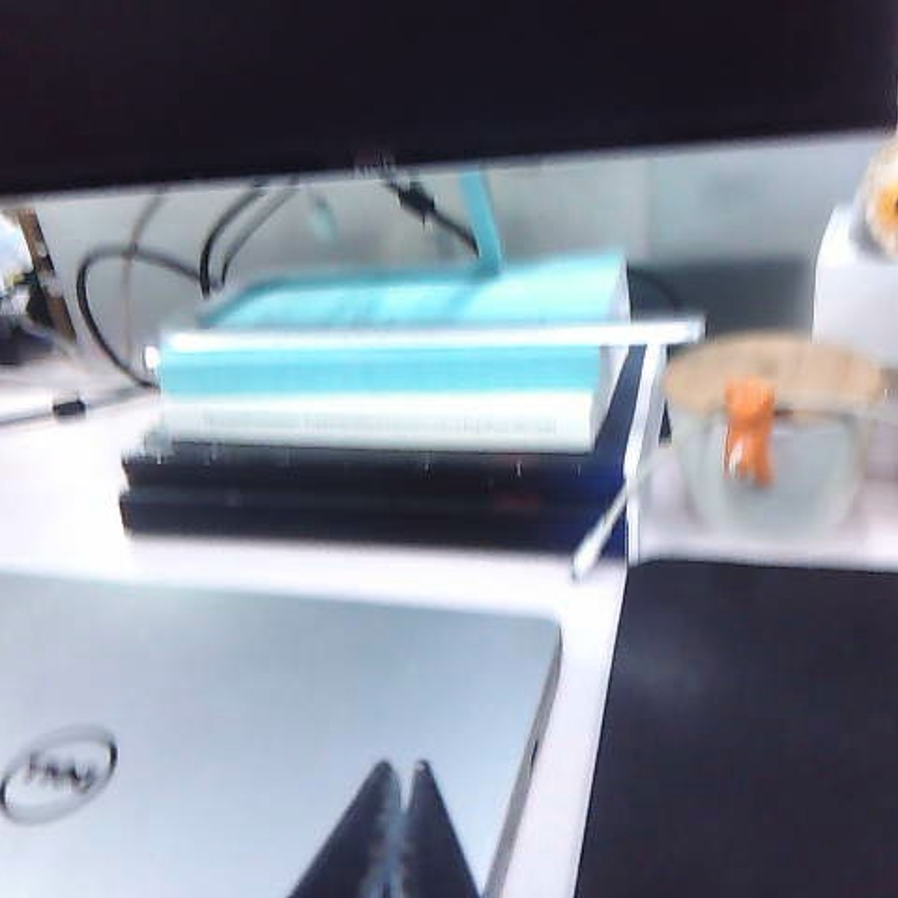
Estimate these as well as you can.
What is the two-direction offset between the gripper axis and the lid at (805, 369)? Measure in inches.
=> Right 6.2 inches, down 4.1 inches
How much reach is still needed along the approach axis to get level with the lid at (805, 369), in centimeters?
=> 31.6 centimeters
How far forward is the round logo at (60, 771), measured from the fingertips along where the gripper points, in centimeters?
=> 13.5 centimeters
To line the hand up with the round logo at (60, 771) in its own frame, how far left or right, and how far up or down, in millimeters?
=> Left 148 millimeters, down 178 millimeters
